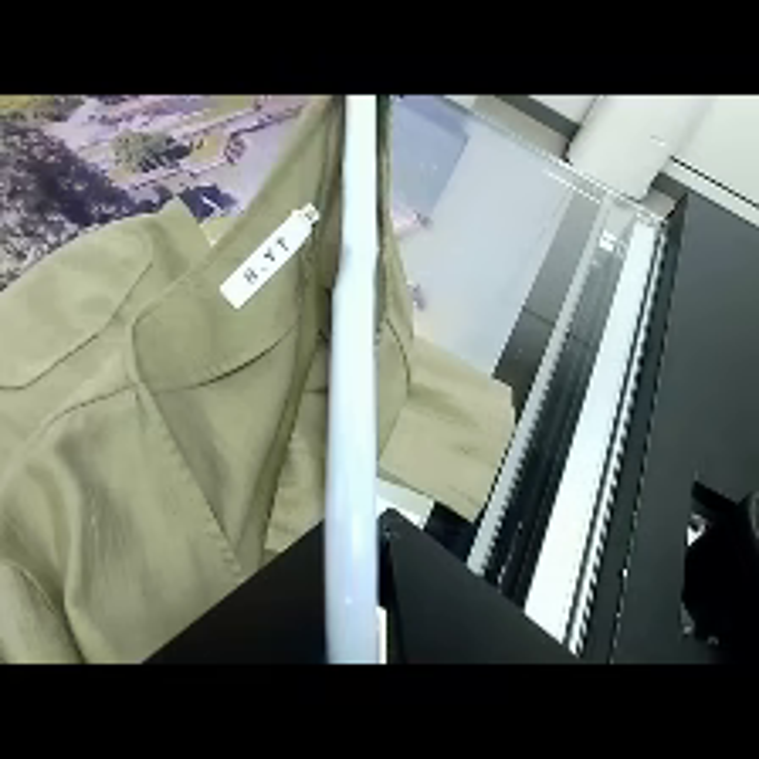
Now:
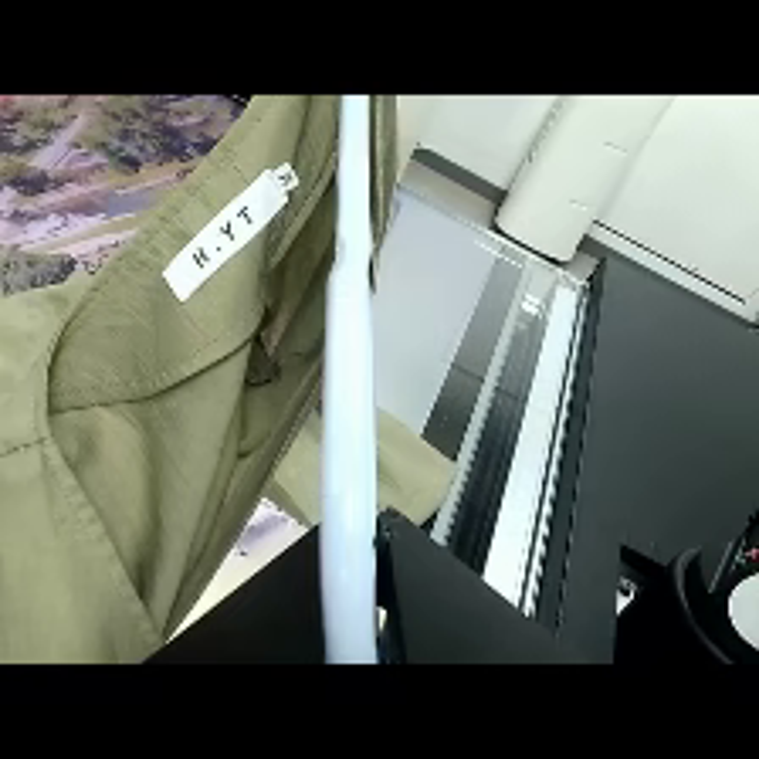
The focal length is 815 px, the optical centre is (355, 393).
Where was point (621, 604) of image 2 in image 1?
[692, 538]
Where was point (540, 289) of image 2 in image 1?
[618, 225]
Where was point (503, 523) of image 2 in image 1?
[575, 456]
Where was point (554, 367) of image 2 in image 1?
[629, 304]
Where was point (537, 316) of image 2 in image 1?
[612, 254]
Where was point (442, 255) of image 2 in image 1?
[518, 189]
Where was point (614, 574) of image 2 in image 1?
[686, 509]
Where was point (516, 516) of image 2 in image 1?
[588, 450]
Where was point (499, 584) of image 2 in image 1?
[570, 514]
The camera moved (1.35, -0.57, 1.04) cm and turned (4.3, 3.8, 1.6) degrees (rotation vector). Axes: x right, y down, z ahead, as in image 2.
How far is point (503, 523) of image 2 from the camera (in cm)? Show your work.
Same point in image 1: (575, 456)
Lens distortion: small
With the camera's turn undone = (575, 456) rotated by (-4.3, -3.8, -1.6) degrees = (522, 511)
Parallax in x = 522 - 503 = 19 px
Pixels from centre = 522 - 355 = 167 px
Depth = (focal length · move right - pixels from centre · move ahead) / parallax = (815 · 1.35 - 167 · 1.04) / 19 = (1100.25 - 173.68) / 19 = 926.57 / 19 = 48.8 cm
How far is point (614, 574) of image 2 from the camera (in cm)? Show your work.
Same point in image 1: (686, 509)
Lens distortion: small
With the camera's turn undone = (686, 509) rotated by (-4.3, -3.8, -1.6) degrees = (632, 560)
Parallax in x = 632 - 614 = 18 px
Pixels from centre = 632 - 355 = 277 px
Depth = (focal length · move right - pixels from centre · move ahead) / parallax = (815 · 1.35 - 277 · 1.04) / 18 = (1100.25 - 288.08) / 18 = 812.17 / 18 = 45.1 cm
